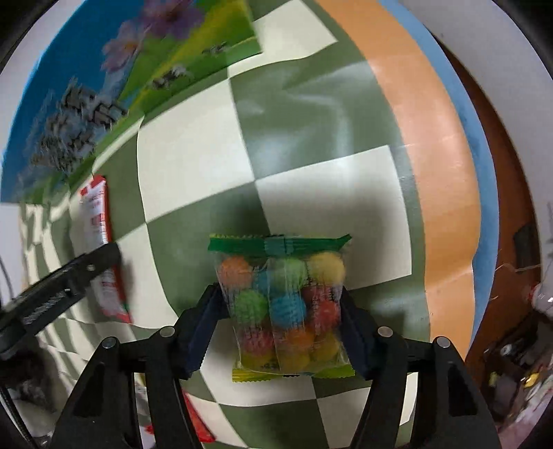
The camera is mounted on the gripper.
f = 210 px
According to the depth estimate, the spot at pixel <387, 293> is 9 centimetres from the camera.
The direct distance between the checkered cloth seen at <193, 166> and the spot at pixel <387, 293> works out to 12 centimetres.
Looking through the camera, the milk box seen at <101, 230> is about 13 centimetres away.
